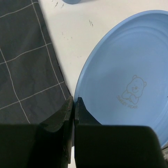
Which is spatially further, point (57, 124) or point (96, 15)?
point (96, 15)

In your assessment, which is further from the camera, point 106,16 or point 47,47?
point 106,16

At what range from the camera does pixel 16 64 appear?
29.2cm

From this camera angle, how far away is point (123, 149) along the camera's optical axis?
0.030m

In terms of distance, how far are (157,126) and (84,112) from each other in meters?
0.155

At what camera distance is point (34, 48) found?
0.970ft

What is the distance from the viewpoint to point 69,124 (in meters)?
0.079

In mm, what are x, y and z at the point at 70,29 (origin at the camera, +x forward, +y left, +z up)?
(312, 31, 125)

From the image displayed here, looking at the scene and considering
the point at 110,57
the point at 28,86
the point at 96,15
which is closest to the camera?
the point at 110,57

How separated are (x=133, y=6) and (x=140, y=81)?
25.0 cm

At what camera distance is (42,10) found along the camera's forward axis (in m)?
0.300

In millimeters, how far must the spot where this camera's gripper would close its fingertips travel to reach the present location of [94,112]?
33

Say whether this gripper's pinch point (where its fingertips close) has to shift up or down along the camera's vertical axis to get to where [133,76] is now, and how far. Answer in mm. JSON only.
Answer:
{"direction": "up", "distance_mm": 27}

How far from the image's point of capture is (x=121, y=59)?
0.522 feet

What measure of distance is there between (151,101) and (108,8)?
0.245m

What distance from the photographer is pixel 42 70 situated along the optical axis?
299 mm

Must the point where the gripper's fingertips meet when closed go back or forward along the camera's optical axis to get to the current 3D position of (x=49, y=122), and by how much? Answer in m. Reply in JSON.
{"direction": "back", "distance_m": 0.067}

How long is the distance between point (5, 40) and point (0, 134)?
311 mm

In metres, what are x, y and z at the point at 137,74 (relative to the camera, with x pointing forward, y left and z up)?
(0.174, -0.068, 0.012)

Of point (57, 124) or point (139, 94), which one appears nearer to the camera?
point (57, 124)

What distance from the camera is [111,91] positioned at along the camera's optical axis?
0.170 m

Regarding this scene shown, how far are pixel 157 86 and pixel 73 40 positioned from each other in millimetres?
204

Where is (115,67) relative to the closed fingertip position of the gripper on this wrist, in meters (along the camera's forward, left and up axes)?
(0.011, -0.046, 0.038)

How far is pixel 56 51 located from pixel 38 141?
29.1 cm

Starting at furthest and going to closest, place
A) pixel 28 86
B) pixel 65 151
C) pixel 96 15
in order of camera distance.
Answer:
pixel 96 15, pixel 28 86, pixel 65 151

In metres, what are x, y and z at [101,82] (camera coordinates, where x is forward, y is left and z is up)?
(0.161, -0.020, 0.002)

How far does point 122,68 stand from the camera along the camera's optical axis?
0.164 metres
